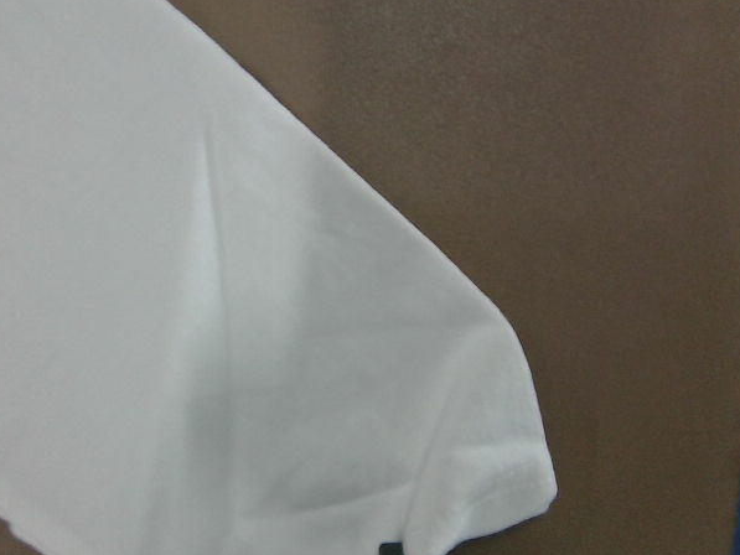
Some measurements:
- What's the z-distance of point (x=646, y=507) from the camera? Tell me briefly.
- Close to 162 mm.
- In this image, is point (x=646, y=276) over 100 mm away from the camera?
- yes
- Along the viewing direction, how far away is point (x=629, y=3)? Tell me briefly.
- Roughly 163 mm.
- Camera distance of point (x=424, y=390)? Tell me briefly.
- That's 163 mm.
